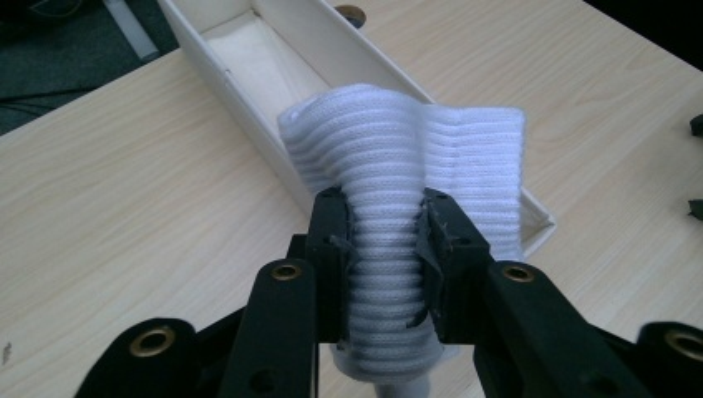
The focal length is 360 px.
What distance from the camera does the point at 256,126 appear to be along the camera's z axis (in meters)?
0.27

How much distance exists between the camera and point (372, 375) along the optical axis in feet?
0.31

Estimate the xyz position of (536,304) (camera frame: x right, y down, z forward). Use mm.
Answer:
(32, 18, 63)

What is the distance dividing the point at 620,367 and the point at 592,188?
346mm

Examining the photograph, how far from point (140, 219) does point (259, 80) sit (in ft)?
0.60

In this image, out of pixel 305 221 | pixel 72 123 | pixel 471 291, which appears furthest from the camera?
pixel 72 123

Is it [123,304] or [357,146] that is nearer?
[357,146]

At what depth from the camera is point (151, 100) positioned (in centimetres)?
38.8

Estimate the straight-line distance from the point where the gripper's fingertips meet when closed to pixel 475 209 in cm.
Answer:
4.0

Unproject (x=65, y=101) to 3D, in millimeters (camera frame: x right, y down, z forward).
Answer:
(-996, -339, 1241)

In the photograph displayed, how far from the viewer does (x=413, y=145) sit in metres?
0.12

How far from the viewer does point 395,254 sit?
3.80 inches

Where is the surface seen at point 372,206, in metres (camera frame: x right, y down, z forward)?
(0.006, 0.002, 0.105)

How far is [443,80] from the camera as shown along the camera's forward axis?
397 mm

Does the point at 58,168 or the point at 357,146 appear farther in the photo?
the point at 58,168

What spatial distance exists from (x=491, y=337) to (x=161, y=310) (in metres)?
0.29

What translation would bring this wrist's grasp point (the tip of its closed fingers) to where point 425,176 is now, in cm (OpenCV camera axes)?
(1.7, -1.6, 1.9)

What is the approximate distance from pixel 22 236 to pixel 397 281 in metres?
0.38

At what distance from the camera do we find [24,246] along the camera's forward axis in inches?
12.43

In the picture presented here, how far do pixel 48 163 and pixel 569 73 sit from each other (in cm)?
55.6

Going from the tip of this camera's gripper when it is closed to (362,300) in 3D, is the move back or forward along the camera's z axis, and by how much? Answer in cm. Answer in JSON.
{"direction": "back", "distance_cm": 1.9}

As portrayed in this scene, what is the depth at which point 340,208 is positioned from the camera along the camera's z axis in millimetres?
97

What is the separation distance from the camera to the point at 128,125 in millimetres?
374

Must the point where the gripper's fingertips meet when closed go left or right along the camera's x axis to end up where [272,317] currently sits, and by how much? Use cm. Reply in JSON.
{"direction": "left", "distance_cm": 2.3}

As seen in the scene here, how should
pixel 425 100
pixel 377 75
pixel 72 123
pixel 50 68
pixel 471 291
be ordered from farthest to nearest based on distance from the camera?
1. pixel 50 68
2. pixel 72 123
3. pixel 377 75
4. pixel 425 100
5. pixel 471 291

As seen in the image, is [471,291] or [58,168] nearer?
[471,291]
